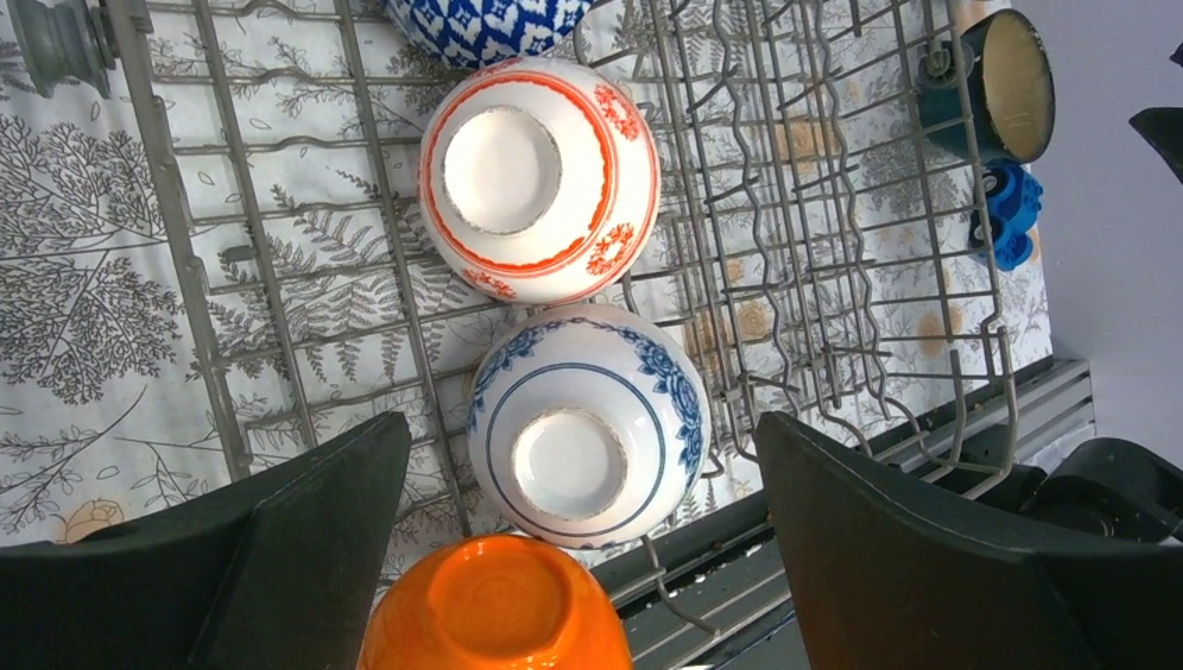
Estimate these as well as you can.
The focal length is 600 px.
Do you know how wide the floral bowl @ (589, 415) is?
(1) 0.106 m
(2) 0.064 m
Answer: (1)
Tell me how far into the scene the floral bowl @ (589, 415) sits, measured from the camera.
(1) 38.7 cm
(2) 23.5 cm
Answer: (2)
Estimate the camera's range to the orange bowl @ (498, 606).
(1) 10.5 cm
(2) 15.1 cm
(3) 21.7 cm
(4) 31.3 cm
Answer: (3)
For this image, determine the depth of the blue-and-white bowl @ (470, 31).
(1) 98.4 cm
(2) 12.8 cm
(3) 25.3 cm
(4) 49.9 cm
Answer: (3)
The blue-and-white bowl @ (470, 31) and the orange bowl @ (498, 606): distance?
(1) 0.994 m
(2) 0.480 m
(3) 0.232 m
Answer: (3)
